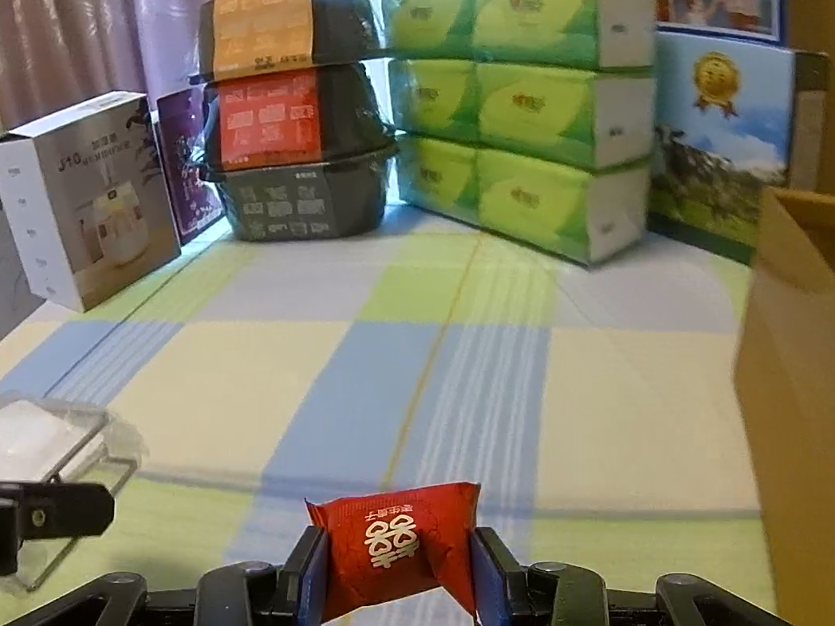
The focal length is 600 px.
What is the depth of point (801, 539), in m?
0.195
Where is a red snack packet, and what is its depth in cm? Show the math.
Position in the image: (398, 542)
Edges: (393, 491), (396, 598)
Apparent size = √((396 − 393)² + (598 − 491)²) = 107 px
True size ≈ 2.6 cm
Distance = focal length × true size ÷ apparent size = 600 × 2.6 ÷ 107 = 14.6 cm
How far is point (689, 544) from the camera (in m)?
0.252
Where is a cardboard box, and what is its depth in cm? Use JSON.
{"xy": [79, 175], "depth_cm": 46.2}
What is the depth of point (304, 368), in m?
0.401
